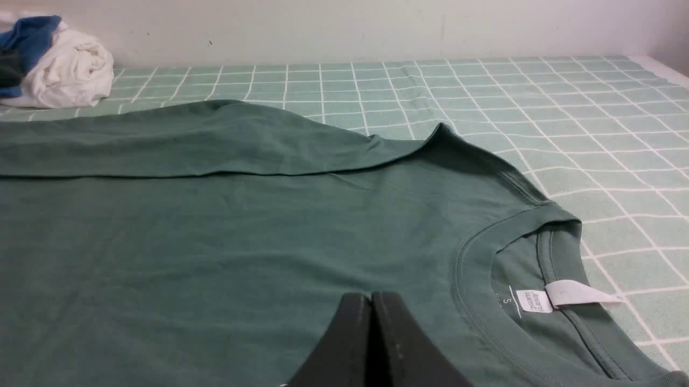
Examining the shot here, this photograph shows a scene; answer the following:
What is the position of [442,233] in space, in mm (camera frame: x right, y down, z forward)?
(68, 24, 382)

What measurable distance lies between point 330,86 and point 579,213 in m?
0.38

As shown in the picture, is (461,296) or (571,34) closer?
(461,296)

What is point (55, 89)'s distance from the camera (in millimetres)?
620

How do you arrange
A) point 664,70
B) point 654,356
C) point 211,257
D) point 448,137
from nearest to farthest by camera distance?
1. point 654,356
2. point 211,257
3. point 448,137
4. point 664,70

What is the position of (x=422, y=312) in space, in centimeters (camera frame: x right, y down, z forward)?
(4.3, 7.1, 31.2)

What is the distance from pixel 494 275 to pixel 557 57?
0.55 meters

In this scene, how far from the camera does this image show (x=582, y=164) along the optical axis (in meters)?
0.47

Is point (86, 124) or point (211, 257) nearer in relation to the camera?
point (211, 257)

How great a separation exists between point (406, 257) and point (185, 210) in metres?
0.19

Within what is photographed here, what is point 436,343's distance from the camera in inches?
11.51

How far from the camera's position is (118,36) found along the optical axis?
0.71 meters

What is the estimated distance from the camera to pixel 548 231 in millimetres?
380

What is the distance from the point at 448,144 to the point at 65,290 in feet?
1.12

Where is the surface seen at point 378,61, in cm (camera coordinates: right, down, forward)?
(3.6, -21.8, 75.2)

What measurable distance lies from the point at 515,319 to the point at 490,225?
3.91 inches

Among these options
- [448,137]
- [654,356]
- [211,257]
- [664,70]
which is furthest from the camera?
[664,70]

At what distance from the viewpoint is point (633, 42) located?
2.476 feet

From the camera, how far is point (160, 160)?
464mm

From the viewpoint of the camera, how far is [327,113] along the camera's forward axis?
58.0 cm

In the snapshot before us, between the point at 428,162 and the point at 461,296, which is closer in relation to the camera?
the point at 461,296

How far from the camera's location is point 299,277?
1.121 ft

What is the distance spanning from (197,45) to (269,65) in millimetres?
108
